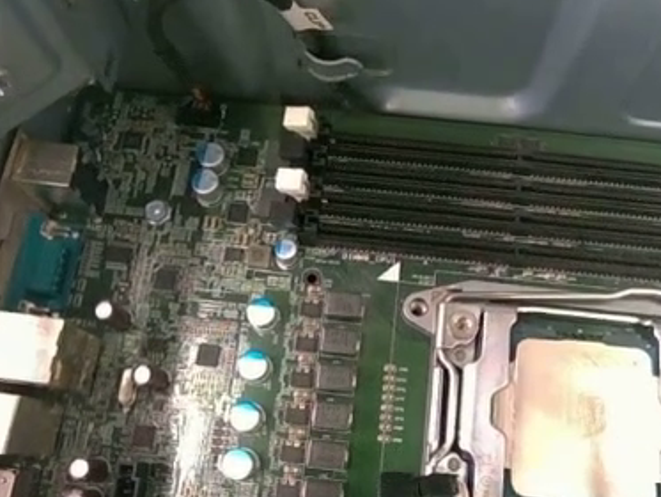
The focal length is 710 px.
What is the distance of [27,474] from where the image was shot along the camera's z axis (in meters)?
0.19

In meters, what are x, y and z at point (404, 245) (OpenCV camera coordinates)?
(0.023, -0.001, 0.211)

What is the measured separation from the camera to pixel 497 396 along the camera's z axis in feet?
0.63

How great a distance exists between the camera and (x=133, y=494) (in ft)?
0.61

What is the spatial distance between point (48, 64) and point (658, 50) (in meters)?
0.15

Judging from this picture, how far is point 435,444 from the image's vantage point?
0.19 m

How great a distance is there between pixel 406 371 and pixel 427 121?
0.08 metres

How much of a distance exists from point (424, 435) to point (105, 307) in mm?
95

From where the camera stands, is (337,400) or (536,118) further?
(536,118)

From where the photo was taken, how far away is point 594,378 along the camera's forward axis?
0.19m

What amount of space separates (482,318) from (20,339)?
0.12 m

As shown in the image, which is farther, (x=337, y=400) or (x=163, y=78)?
(x=163, y=78)

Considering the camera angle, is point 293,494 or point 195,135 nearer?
point 293,494

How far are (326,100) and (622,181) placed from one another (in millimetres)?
96

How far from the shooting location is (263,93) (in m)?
0.23

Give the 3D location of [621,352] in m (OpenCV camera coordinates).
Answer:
(0.081, 0.029, 0.192)

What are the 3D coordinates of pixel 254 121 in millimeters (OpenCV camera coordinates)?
(-24, -41, 227)

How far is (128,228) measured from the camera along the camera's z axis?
21.8 centimetres

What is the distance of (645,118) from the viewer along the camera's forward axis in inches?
8.36

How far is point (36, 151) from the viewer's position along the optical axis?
19.8cm

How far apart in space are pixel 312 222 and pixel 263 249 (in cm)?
1.9
